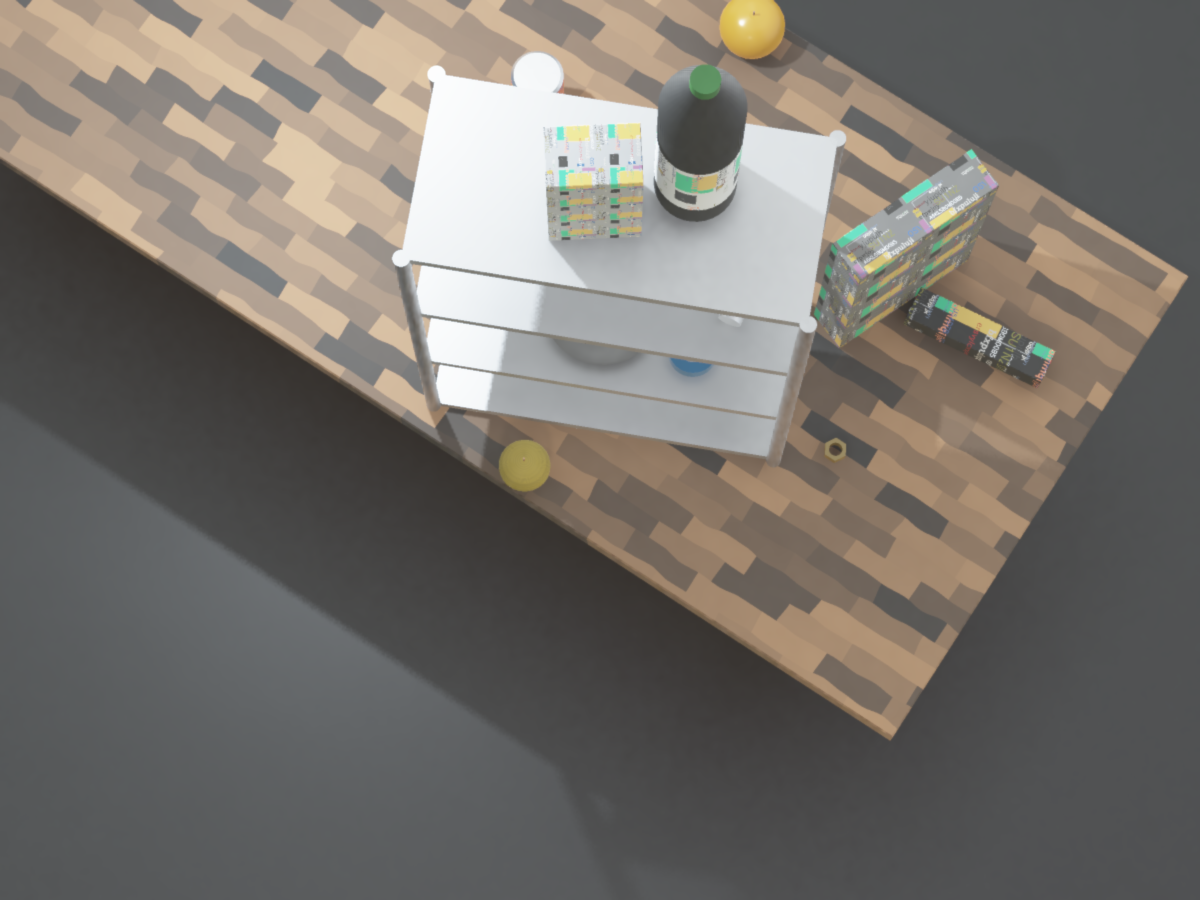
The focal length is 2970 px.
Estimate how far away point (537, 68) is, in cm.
370.1
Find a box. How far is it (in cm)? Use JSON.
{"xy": [904, 248], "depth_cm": 345.7}
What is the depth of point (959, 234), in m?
3.585
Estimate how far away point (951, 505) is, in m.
3.700
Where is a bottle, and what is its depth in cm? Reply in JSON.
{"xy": [699, 142], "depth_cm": 288.6}
